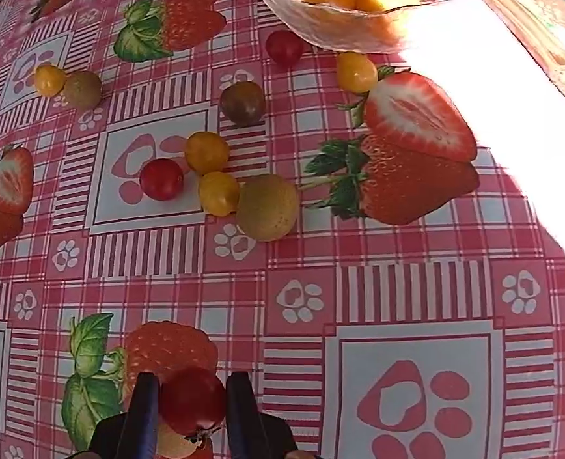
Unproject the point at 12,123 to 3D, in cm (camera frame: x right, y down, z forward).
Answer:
(-19.9, -9.0, 24.9)

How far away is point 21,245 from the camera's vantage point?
0.683 feet

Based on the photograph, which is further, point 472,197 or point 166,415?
point 472,197

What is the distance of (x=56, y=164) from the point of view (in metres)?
0.22

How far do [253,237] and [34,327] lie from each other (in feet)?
0.44

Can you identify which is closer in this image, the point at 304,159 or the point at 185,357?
the point at 185,357

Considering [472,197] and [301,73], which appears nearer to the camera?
[472,197]

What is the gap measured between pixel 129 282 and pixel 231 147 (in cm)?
8.5

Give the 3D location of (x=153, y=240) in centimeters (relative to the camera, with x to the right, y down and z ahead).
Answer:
(-6.3, 0.5, 18.9)

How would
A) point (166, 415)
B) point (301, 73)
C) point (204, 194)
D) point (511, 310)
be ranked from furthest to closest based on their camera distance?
point (301, 73), point (204, 194), point (511, 310), point (166, 415)

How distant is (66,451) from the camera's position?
0.16 m

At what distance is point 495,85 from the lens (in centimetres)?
18.3

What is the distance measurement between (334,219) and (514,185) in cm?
9.0

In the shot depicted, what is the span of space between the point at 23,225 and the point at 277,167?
161mm

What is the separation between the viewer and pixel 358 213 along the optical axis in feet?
0.57

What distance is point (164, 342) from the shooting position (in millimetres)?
170

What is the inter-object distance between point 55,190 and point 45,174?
0.060 feet

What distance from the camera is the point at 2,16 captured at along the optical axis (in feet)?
1.10

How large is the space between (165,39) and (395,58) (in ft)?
0.48

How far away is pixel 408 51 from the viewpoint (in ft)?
0.65

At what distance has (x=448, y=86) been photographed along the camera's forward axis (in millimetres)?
187

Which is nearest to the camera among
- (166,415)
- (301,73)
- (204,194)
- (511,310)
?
(166,415)

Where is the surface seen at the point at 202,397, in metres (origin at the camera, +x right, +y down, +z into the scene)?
(-0.022, 0.049, 0.107)
